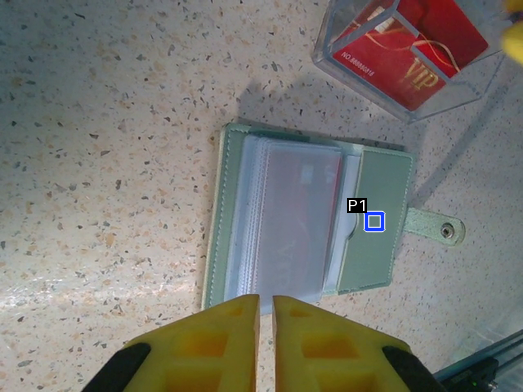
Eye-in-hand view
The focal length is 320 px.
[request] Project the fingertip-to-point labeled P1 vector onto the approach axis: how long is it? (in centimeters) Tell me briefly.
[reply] That'd be 12.6 cm.
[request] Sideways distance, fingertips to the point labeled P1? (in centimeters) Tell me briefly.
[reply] Should be 7.7 cm to the right.
